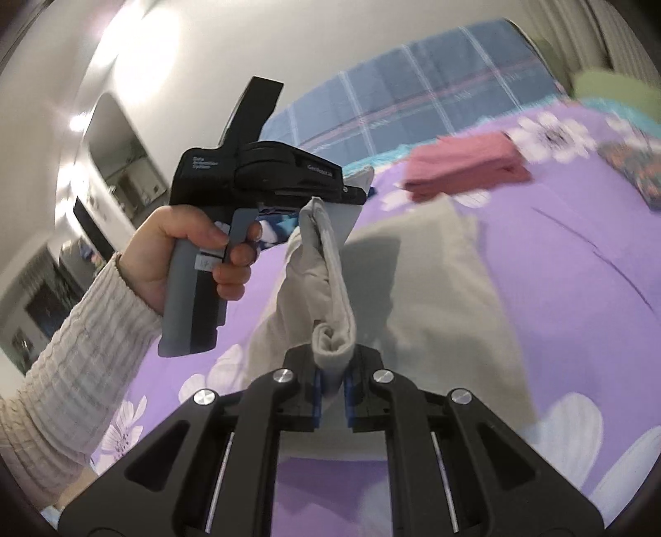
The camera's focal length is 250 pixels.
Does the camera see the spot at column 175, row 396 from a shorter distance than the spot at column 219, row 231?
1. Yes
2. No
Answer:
2
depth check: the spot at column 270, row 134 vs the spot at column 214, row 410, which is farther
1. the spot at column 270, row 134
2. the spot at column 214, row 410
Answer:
1
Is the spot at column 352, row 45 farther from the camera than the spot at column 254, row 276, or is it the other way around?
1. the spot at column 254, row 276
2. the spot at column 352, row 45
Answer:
2
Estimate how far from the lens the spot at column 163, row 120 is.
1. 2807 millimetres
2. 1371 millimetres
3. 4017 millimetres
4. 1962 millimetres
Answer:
2
